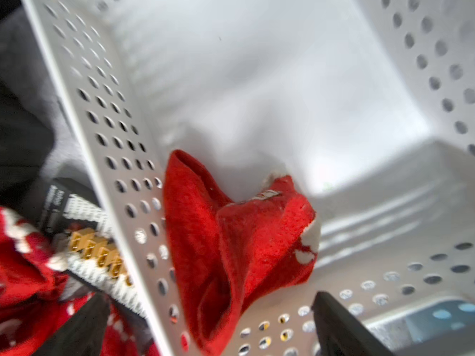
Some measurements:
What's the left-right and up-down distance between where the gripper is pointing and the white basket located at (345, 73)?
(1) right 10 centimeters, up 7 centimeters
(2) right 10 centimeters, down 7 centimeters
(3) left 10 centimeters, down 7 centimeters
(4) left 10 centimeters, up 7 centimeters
1
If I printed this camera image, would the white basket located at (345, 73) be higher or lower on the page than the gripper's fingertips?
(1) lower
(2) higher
2
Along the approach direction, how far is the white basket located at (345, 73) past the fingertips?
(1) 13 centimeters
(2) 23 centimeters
1
